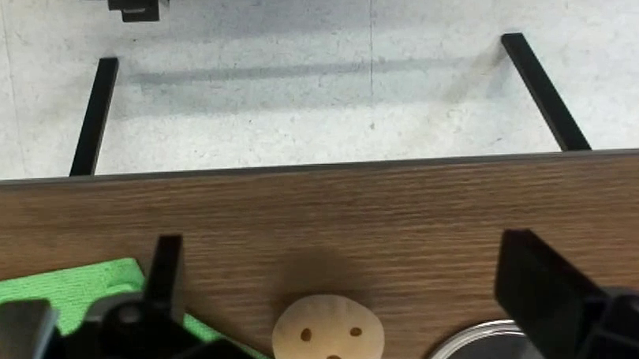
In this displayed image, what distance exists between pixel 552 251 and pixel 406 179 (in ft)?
0.499

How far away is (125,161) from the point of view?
40.87 inches

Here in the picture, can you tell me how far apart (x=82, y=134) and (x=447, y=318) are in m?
0.687

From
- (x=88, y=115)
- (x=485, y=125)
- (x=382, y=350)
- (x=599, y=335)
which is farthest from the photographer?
(x=485, y=125)

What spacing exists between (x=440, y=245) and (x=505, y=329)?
0.191 ft

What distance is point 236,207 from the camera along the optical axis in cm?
29.5

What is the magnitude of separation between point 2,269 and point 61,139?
76.8 centimetres

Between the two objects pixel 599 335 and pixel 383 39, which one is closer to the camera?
pixel 599 335

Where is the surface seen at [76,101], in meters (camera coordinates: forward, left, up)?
(0.981, 0.429, 0.139)

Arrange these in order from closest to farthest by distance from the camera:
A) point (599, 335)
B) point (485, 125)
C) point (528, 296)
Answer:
point (599, 335) → point (528, 296) → point (485, 125)

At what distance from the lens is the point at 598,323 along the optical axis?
0.120 meters

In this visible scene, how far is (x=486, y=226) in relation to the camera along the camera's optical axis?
307 millimetres

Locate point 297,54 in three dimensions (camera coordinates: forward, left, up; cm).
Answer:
(103.8, 4.2, 22.3)

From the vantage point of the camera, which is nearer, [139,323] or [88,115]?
[139,323]

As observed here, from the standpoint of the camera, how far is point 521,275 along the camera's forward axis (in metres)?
0.153

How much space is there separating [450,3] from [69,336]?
40.73 inches

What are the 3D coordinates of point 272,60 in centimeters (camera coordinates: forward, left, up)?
(103.5, 8.5, 21.3)

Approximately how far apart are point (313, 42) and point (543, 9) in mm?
397

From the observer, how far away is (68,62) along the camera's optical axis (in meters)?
0.967

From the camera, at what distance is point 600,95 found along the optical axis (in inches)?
43.20

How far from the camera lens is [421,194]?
30.1 cm

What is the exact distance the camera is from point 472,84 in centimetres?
108.7

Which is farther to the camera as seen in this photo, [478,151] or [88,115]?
[478,151]
